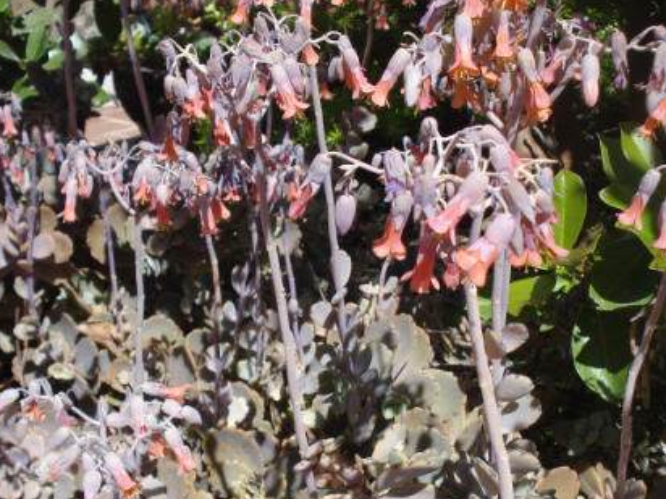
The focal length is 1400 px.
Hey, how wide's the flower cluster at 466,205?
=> 84 mm
